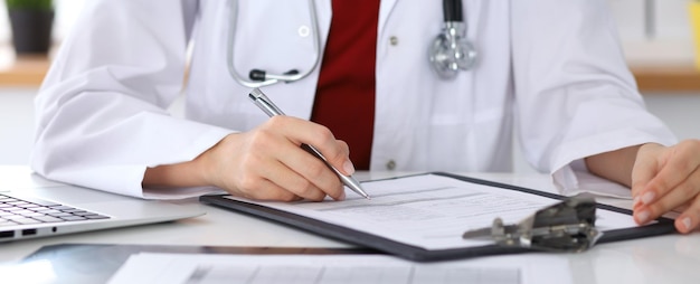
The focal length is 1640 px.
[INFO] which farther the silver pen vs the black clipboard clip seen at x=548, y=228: The silver pen.
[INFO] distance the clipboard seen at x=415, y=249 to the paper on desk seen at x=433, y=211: 0.4 feet.
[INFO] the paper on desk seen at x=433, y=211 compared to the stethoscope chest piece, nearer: The paper on desk.
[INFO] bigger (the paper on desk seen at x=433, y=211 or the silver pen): The paper on desk.
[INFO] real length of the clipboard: 1.1 feet.
